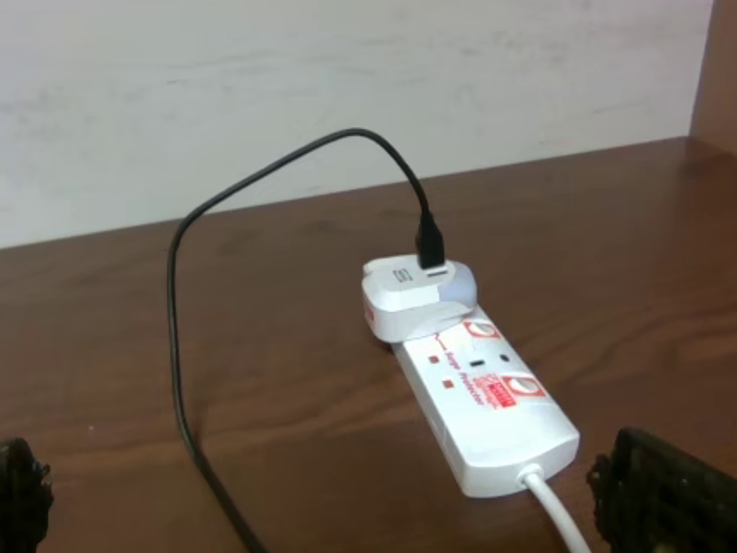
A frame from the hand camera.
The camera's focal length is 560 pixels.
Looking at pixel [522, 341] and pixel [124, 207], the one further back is pixel [124, 207].
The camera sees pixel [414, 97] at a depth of 60cm.
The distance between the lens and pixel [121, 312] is 45cm.
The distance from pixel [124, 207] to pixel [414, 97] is 33cm.
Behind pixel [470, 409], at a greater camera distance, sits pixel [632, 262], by 17cm.
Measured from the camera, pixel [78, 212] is 57cm away.
